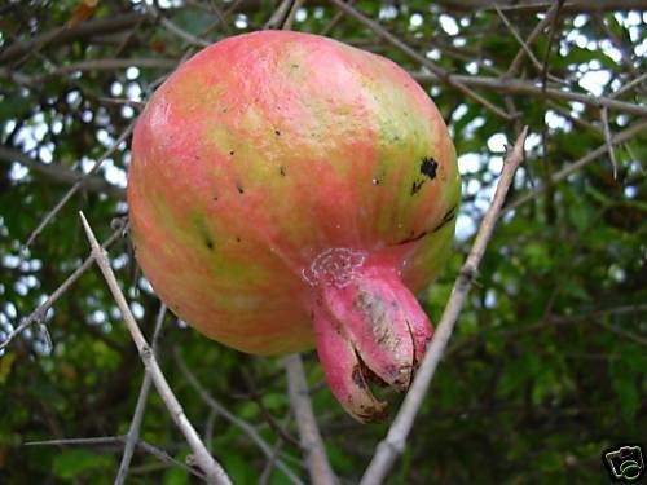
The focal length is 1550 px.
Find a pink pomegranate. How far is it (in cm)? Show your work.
Position in the image: (295, 206)
Edges: (206, 51), (404, 388)
Apparent size = sqrt((404 - 206)**2 + (388 - 51)**2) = 391 px
Physical size ~ 10.4 cm
Depth = focal length * physical size / apparent size = 1550 * 10.4 / 391 = 41.2 cm
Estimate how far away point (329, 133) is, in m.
0.401
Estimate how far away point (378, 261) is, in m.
0.424
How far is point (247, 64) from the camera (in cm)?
41.7
